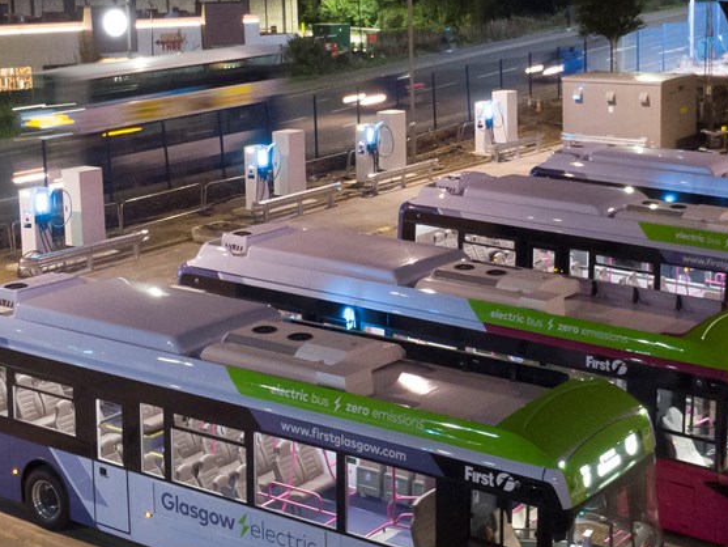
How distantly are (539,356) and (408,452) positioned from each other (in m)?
3.98

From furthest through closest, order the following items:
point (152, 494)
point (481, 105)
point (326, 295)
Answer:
point (481, 105)
point (326, 295)
point (152, 494)

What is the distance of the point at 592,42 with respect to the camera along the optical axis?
215 feet

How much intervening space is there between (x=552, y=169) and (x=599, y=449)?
1513 centimetres

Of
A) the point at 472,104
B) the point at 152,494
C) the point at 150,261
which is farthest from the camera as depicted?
the point at 472,104

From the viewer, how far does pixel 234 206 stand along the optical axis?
32.0 m

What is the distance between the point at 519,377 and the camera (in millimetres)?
12334

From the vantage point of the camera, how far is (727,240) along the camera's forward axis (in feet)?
58.0

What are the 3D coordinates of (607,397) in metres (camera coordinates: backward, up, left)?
(-11.13, -1.12, -2.20)

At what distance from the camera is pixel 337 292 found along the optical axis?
54.2 feet

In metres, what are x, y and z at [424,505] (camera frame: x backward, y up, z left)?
(-10.98, -2.03, -0.54)

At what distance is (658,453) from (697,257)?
5068mm

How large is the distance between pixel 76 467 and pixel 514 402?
17.0ft

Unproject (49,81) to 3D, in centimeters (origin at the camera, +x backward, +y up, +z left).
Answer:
(-3968, 603, 982)

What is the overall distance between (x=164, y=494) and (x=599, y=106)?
25557 millimetres

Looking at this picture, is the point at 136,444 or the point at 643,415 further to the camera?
the point at 136,444

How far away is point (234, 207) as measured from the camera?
31779mm

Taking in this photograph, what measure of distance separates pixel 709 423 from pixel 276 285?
6569 millimetres

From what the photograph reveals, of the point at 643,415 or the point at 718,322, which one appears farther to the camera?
the point at 718,322

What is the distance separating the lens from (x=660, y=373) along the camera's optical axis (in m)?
13.3

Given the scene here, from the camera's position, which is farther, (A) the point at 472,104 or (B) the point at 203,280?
(A) the point at 472,104

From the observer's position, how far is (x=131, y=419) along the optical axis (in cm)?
1314

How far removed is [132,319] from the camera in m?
13.6
